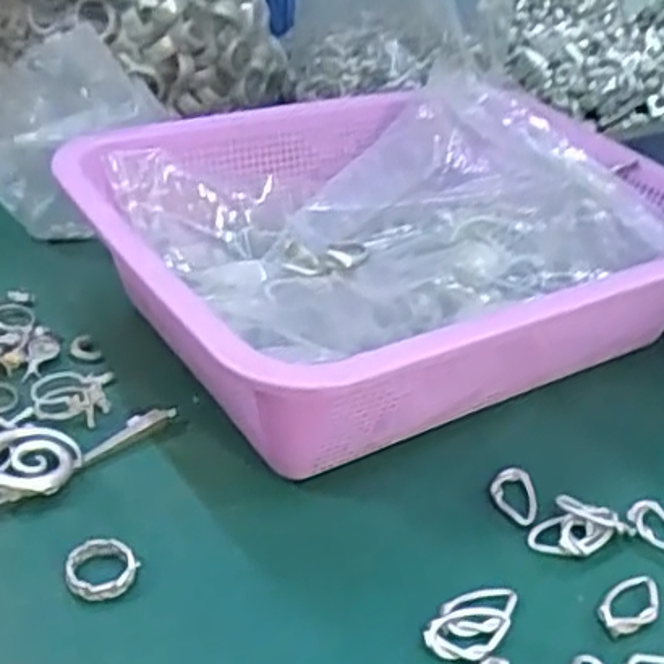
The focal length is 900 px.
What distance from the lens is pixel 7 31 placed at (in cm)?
57.6

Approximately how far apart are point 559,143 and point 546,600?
0.228m

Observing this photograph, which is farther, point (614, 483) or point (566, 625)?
point (614, 483)

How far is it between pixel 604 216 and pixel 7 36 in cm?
38.3

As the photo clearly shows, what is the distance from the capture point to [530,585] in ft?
1.133

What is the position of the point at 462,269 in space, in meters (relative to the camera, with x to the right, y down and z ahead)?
(0.063, -0.030, 0.438)

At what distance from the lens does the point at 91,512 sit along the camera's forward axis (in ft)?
1.165

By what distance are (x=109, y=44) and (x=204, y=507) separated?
11.88 inches

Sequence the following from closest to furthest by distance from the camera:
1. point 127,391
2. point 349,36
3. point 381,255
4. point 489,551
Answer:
point 489,551, point 127,391, point 381,255, point 349,36

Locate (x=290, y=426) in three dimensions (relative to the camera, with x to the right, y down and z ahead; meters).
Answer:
(-0.015, 0.035, 0.332)

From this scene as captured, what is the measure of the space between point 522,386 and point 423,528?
0.102m

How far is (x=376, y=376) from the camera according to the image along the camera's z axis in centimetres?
31.9

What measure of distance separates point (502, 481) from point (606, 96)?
0.457m

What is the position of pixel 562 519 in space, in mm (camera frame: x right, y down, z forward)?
(96, 78, 368)

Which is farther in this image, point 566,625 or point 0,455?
point 0,455

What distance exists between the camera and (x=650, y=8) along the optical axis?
947 mm

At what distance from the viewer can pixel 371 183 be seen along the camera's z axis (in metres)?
0.509

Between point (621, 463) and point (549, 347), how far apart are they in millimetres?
64

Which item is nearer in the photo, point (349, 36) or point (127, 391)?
point (127, 391)

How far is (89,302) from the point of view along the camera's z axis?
0.478 meters

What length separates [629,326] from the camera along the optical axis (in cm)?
44.1

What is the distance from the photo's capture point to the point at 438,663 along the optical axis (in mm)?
310

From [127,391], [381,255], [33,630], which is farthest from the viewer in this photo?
[381,255]
